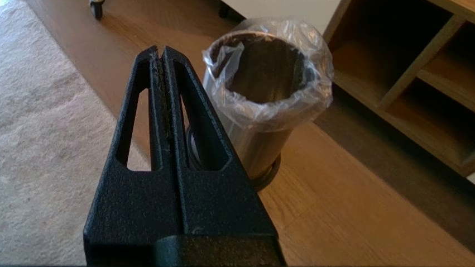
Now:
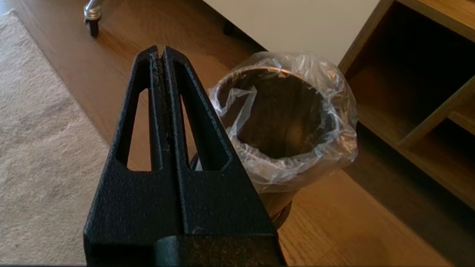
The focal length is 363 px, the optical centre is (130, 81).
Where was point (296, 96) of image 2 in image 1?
[281, 58]
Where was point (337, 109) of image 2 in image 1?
[316, 64]
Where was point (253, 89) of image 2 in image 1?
[240, 45]
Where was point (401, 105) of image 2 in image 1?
[380, 73]
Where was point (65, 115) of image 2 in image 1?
[72, 88]
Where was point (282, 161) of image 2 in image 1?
[265, 104]
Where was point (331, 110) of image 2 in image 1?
[310, 65]
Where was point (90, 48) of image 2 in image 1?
[94, 30]
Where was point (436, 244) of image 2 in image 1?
[411, 197]
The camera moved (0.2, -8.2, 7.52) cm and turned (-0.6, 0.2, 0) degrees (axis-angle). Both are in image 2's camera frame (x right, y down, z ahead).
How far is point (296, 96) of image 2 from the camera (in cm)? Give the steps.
Same point in image 1: (281, 58)
Lens distortion: small
Without the rotation = (281, 58) rotated by (0.6, -0.2, 0) degrees = (280, 54)
Shift in y = 54 − 96 = -42 px
Pixels from centre = 54 − 81 = -27 px
Depth = (focal length × move down − pixels from centre × move ahead) / shift = (363 × (-8.2) − (-27) × 7.52) / (-42) = (-2976.6 − (-203.04)) / (-42) = -2773.56 / (-42) = 66.0 cm
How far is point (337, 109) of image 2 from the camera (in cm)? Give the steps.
Same point in image 1: (316, 64)
Lens distortion: small
Without the rotation = (316, 64) rotated by (0.6, -0.2, 0) degrees = (315, 60)
Shift in y = 60 − 109 = -49 px
Pixels from centre = 60 − 81 = -21 px
Depth = (focal length × move down − pixels from centre × move ahead) / shift = (363 × (-8.2) − (-21) × 7.52) / (-49) = (-2976.6 − (-157.92)) / (-49) = -2818.68 / (-49) = 57.5 cm
